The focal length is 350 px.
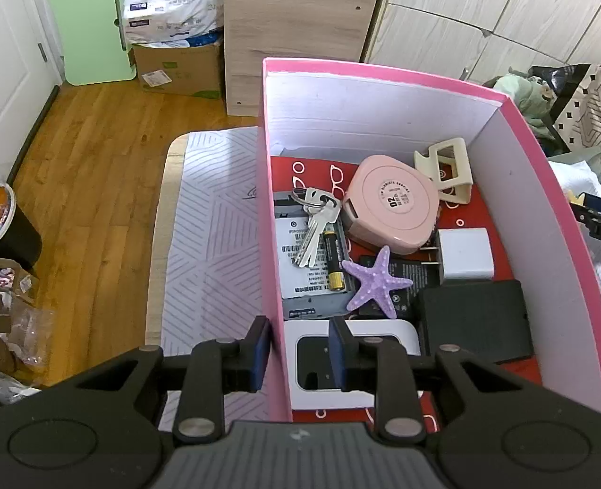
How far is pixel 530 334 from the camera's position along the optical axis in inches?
8.25

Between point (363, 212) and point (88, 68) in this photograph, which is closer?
point (363, 212)

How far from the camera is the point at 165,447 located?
0.174 ft

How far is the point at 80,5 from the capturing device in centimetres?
92.2

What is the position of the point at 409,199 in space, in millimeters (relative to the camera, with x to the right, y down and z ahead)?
(84, -34, 262)

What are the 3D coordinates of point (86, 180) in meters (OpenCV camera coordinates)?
(-0.747, -0.223, 1.055)

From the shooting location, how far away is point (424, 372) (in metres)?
0.09

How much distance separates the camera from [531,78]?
3.073 feet

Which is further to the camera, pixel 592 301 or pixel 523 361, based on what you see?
pixel 523 361

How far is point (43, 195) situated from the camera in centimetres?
100.7

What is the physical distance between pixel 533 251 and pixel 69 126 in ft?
5.00

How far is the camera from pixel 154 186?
1.07 metres

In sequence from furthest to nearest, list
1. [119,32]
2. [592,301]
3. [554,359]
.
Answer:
[119,32] → [554,359] → [592,301]

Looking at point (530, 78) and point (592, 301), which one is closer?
point (592, 301)

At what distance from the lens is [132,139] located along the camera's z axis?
3.771ft

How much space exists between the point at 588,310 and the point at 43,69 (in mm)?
1737

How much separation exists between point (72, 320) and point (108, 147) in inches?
25.24

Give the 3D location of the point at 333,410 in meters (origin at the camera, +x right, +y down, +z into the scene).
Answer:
(0.021, 0.102, 0.200)

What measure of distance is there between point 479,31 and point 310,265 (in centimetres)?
108.5

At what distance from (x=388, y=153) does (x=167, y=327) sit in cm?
22.8

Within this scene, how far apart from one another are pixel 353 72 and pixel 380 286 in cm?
14.7

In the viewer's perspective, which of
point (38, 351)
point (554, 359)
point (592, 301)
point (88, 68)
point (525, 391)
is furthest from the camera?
point (88, 68)

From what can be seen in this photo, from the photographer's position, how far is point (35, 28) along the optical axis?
2.962 ft
